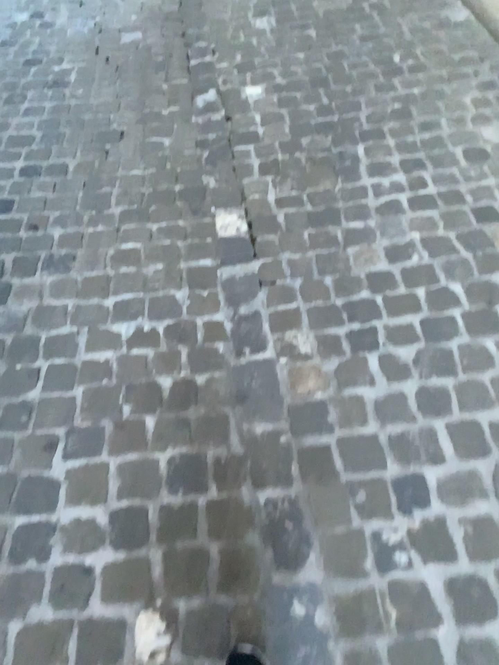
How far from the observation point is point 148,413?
136cm

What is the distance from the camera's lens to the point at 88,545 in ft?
3.80

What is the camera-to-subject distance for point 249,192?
6.33 feet

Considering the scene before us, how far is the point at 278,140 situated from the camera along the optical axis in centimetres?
213

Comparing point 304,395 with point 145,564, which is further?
point 304,395

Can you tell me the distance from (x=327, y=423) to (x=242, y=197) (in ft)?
3.06

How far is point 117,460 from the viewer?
128 cm

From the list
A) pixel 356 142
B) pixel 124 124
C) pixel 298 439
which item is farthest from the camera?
pixel 124 124

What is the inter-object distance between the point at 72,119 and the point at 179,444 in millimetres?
1642

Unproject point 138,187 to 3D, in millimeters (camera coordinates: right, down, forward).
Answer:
(-402, -504, 1986)

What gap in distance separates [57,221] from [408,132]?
1.33 m

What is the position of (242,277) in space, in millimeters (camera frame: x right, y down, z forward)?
(-20, -145, 1657)

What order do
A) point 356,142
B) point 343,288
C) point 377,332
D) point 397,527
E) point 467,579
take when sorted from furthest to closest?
point 356,142 > point 343,288 > point 377,332 > point 397,527 > point 467,579

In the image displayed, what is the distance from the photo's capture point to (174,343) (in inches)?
59.3

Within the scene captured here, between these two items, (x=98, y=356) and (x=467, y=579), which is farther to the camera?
(x=98, y=356)

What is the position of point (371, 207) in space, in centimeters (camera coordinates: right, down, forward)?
(41, -39, 181)

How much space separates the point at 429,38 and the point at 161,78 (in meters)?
1.24

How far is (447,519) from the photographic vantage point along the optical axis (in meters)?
1.14

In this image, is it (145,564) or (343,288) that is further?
(343,288)

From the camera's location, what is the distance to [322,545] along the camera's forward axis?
3.71 feet

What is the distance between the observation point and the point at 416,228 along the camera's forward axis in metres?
1.73

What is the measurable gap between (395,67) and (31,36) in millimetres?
1868

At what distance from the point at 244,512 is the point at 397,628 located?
0.37 meters
